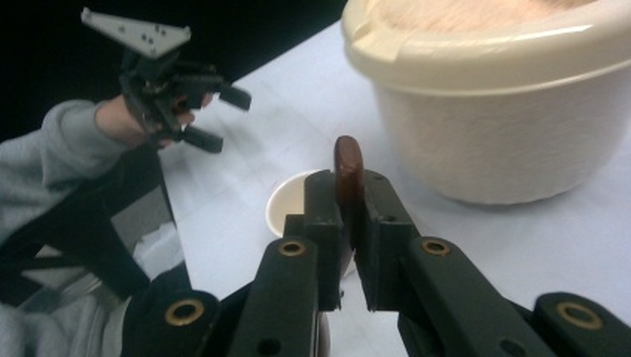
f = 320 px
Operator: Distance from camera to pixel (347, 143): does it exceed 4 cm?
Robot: yes
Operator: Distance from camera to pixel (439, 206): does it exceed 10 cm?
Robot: yes
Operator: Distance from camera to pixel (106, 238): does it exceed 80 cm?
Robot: no
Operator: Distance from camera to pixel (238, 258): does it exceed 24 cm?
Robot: yes
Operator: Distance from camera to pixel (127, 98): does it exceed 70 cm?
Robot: no
